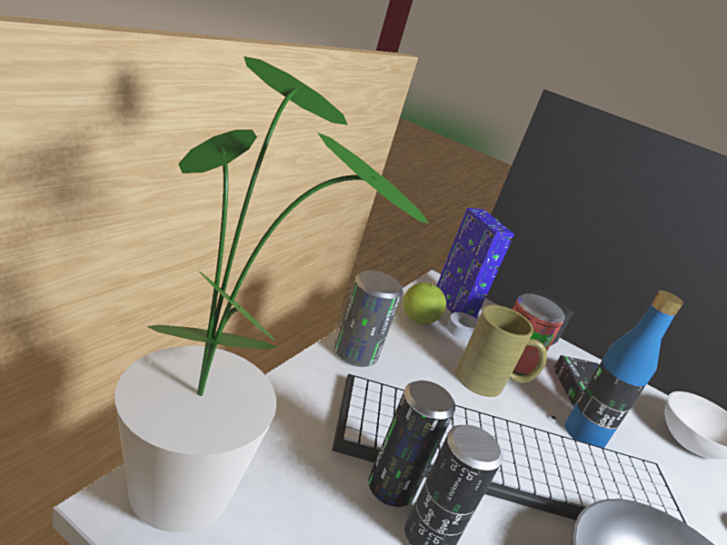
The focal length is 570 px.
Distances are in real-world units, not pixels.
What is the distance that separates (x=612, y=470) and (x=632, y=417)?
17.8 centimetres

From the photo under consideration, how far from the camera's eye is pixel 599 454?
0.740 meters

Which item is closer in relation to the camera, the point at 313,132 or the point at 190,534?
the point at 190,534

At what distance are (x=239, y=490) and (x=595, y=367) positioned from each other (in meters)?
0.607

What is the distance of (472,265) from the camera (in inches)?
37.32

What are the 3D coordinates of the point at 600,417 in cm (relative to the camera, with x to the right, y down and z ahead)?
(31.1, 19.1, 75.1)

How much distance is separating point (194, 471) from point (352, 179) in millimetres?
259

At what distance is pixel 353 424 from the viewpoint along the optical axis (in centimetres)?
66.0

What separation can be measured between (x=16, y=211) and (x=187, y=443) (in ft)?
0.907

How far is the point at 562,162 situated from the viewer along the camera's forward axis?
1.252 m

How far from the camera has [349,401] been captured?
2.293 feet

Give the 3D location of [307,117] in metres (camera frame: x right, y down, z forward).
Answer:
(-0.082, -0.227, 0.838)

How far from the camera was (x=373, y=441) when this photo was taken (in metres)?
0.645

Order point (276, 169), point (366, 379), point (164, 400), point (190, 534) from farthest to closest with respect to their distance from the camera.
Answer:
point (276, 169) > point (366, 379) > point (190, 534) > point (164, 400)

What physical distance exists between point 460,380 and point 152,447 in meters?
0.491

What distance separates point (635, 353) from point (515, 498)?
0.777ft

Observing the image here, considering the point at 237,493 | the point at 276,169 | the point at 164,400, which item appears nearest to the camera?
the point at 164,400

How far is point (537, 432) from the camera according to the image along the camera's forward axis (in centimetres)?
74.3

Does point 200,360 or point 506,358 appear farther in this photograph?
point 506,358

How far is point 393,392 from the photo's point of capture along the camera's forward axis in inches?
28.81

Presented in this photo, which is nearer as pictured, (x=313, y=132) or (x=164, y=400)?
(x=164, y=400)

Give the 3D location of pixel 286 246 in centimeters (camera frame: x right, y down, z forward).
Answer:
(-13.0, -4.4, 96.2)

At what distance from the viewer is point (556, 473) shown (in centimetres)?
68.5
